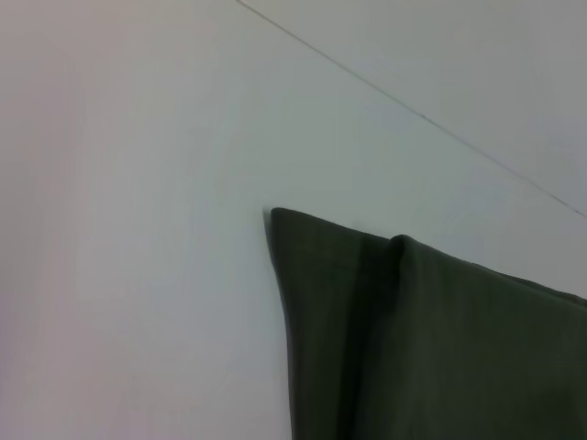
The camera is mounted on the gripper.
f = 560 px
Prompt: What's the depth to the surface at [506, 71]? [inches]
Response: 20.2 in.

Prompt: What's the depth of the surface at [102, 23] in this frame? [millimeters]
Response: 247 mm.

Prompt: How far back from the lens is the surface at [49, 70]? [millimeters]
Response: 217 mm.

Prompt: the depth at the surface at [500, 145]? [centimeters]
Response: 43.2 cm.

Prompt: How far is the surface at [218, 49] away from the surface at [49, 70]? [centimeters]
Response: 9.6 cm.

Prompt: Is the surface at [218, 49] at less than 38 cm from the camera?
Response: Yep.

